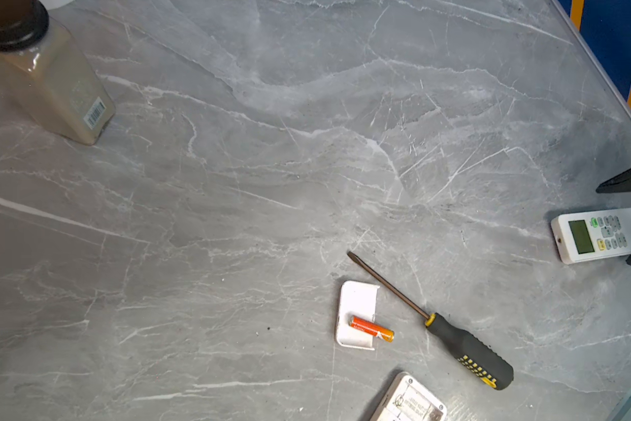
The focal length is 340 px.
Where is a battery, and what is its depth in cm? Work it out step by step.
Position in the image: (370, 328)
Opposite edges: (350, 320), (393, 337)
Apparent span = √((393 - 350)² + (337 - 320)²) = 46 px
Real span ≈ 4.3 cm
Depth = focal length × real span / apparent span = 340 × 4.3 / 46 = 31.8 cm
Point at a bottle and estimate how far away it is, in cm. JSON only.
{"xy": [44, 70], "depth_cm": 21.8}
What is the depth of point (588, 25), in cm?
56.8
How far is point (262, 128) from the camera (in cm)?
33.7
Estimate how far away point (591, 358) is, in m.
0.39
